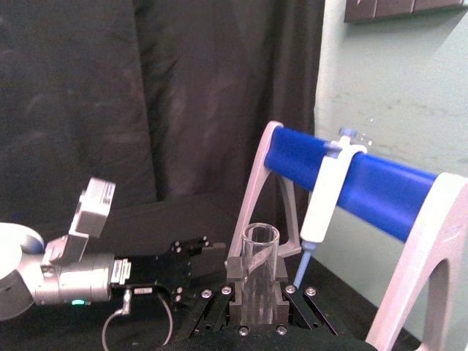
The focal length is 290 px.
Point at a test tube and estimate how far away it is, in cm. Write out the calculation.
Pixel: (260, 237)
Edge pixels: (243, 273), (275, 274)
Apparent size = sqrt((275 - 243)^2 + (274 - 273)^2) = 32 px
Physical size: about 1.6 cm
Depth = focal length * physical size / apparent size = 290 * 1.6 / 32 = 14.5 cm
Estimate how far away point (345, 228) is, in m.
0.884
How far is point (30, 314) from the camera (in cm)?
43.5
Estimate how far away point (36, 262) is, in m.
0.317
